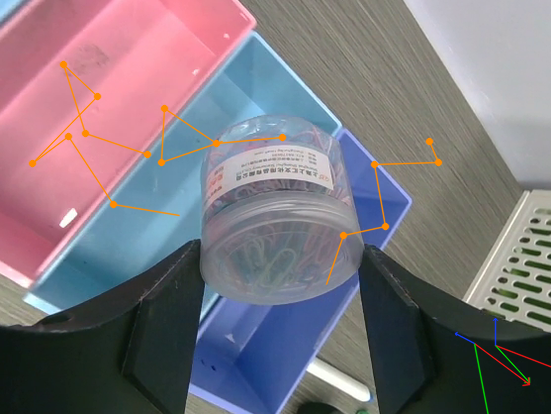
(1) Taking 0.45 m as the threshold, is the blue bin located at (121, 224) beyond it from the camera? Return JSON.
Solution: {"result": false}
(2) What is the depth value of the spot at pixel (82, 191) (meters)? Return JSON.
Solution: {"result_m": 0.237}
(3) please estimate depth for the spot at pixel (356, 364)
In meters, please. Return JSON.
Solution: {"result_m": 0.335}
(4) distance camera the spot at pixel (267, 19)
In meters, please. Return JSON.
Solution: {"result_m": 0.278}
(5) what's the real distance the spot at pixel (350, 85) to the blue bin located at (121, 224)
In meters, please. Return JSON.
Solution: {"result_m": 0.202}
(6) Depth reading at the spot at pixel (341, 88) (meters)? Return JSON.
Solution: {"result_m": 0.307}
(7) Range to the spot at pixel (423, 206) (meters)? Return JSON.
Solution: {"result_m": 0.351}
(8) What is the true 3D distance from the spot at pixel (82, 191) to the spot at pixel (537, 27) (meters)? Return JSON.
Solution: {"result_m": 0.336}
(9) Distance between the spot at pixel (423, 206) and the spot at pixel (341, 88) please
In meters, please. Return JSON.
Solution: {"result_m": 0.133}
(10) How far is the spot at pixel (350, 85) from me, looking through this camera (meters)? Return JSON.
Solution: {"result_m": 0.310}
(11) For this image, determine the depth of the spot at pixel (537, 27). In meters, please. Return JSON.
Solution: {"result_m": 0.275}
